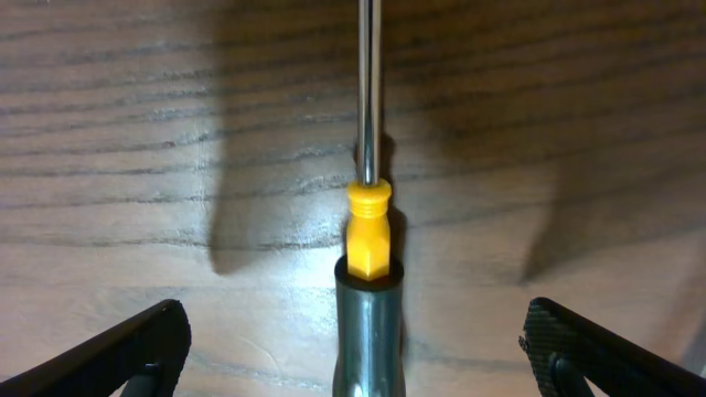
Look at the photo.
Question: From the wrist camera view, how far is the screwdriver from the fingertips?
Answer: 0.019 m

